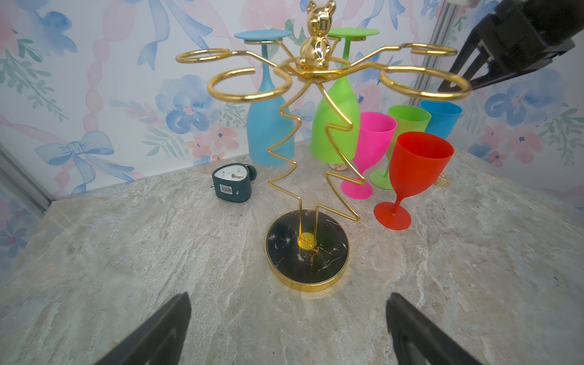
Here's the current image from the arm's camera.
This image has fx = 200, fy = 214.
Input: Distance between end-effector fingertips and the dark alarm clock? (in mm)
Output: 408
